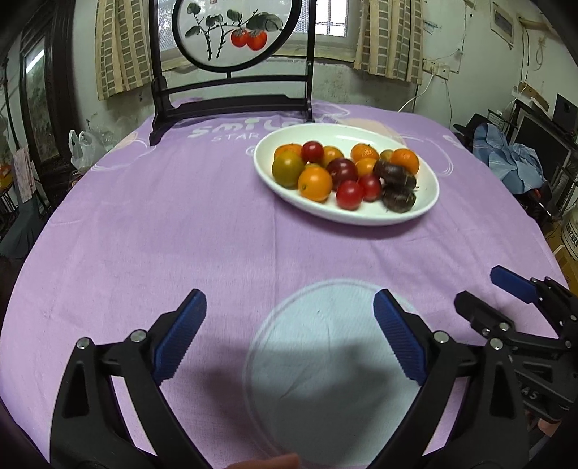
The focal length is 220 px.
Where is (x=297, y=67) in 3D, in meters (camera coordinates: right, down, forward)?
(0.043, -0.760, 0.842)

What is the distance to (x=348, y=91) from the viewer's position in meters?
0.924

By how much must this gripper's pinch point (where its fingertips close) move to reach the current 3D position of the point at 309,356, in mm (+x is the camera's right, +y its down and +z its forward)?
(15, 57, 9)

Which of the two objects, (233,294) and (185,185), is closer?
(233,294)

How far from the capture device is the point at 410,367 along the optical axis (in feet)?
0.215

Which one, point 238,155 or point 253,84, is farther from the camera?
point 253,84

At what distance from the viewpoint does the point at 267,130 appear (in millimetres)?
390

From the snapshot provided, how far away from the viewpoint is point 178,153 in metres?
0.335

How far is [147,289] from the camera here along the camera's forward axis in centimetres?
16.7

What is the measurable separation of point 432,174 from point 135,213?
40.3 centimetres

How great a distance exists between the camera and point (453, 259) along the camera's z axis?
0.653ft

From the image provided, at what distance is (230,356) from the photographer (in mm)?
137

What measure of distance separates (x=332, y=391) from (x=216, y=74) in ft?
3.863

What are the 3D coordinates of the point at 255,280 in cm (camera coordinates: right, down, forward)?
(-2.8, 4.3, 18.3)

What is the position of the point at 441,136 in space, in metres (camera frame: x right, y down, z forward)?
(0.391, -0.238, 0.432)

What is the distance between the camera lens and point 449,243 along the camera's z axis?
215 mm

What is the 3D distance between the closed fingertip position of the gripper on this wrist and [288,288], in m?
0.051

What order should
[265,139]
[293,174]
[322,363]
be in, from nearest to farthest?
1. [322,363]
2. [293,174]
3. [265,139]

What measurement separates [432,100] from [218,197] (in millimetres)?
1278

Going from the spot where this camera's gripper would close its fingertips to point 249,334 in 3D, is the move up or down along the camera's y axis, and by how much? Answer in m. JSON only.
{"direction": "down", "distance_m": 0.044}

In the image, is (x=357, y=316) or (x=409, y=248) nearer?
(x=357, y=316)

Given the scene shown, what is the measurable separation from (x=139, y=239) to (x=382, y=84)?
1.185 meters

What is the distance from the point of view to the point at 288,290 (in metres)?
0.178

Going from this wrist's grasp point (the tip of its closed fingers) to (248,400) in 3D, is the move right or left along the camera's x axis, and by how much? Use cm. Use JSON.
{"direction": "left", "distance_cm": 2.7}

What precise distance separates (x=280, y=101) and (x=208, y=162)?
23.3 cm

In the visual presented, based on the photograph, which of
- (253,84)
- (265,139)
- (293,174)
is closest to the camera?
(293,174)

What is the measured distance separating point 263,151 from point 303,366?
25.9cm
